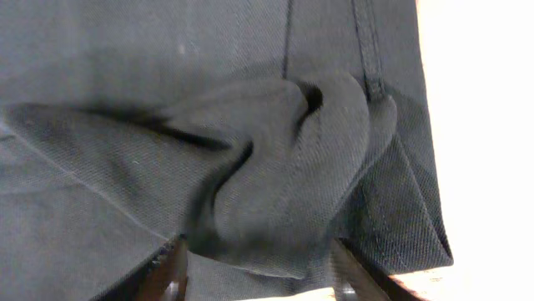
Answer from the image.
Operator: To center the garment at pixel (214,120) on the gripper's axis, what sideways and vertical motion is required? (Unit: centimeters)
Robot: Go 2.1cm left and 3.6cm up.
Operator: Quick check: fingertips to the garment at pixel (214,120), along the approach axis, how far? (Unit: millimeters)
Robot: 33mm.
